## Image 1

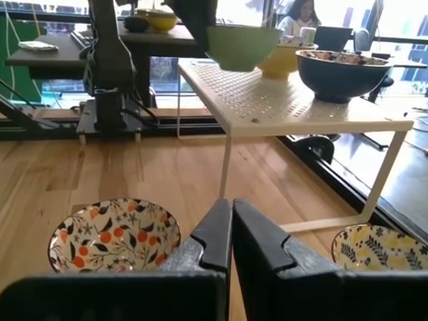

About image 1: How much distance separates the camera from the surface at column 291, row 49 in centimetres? 45.5 centimeters.
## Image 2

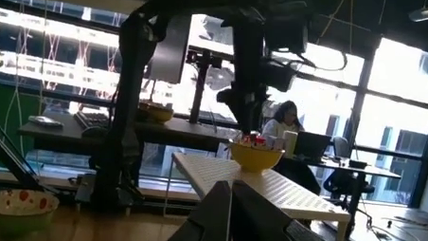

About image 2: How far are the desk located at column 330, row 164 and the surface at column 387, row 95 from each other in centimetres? 185.1 centimeters.
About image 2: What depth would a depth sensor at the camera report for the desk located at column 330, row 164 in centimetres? 273.5 centimeters.
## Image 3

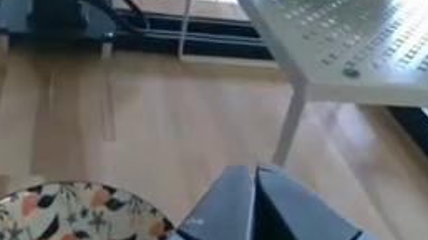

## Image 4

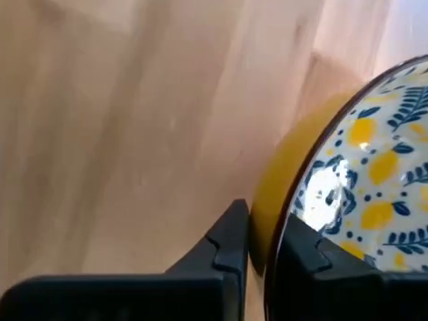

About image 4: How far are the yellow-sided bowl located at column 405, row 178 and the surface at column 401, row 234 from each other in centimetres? 2.6 centimeters.
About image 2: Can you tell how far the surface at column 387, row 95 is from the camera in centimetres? 398.4 centimeters.
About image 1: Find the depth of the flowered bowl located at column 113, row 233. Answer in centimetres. 32.1 centimeters.
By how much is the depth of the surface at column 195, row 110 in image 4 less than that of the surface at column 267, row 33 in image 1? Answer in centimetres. 22.5 centimeters.
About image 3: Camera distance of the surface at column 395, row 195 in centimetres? 47.4 centimeters.
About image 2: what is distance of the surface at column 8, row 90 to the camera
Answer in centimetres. 297.3 centimeters.
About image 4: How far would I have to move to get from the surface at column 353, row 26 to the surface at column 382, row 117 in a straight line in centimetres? 7.6 centimeters.
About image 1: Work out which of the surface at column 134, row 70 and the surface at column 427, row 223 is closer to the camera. The surface at column 134, row 70.
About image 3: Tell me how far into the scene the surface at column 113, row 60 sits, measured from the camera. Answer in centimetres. 58.3 centimeters.
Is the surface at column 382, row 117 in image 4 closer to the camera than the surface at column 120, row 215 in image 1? Yes.
